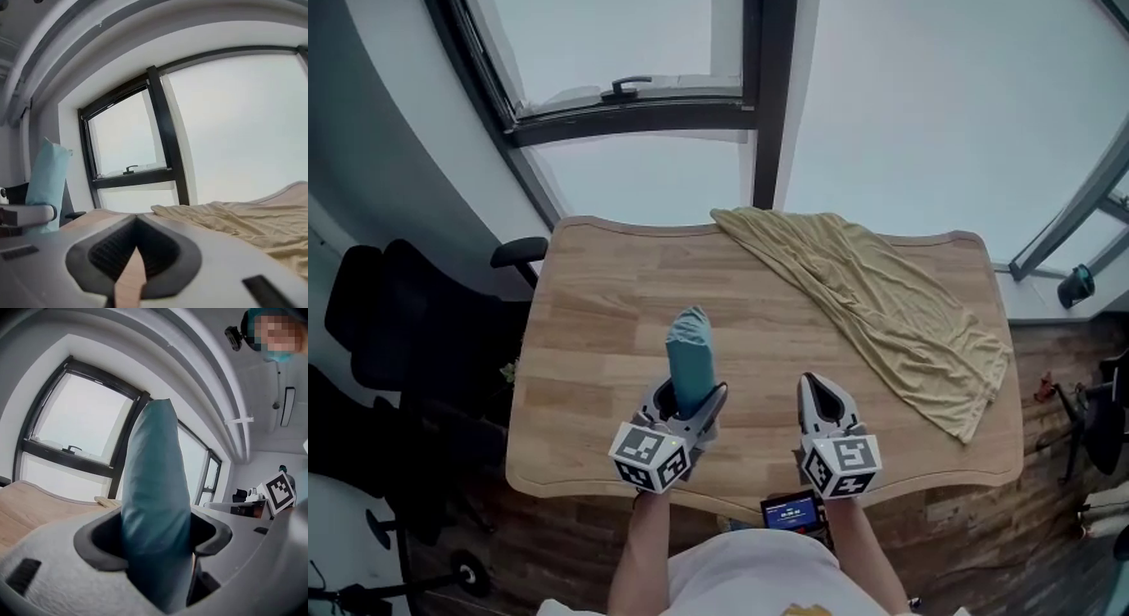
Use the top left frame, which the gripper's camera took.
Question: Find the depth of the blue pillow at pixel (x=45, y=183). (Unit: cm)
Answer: 12.3 centimeters, roughly.

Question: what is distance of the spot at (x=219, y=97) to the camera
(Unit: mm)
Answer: Estimated at 804 millimeters.

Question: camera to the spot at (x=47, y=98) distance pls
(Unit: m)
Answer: Around 0.931 meters.

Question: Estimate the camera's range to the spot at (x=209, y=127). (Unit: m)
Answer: Approximately 0.838 meters.

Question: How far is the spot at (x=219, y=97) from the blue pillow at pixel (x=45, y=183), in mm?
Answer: ~1088 millimeters

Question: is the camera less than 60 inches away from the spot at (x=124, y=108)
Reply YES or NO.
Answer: YES

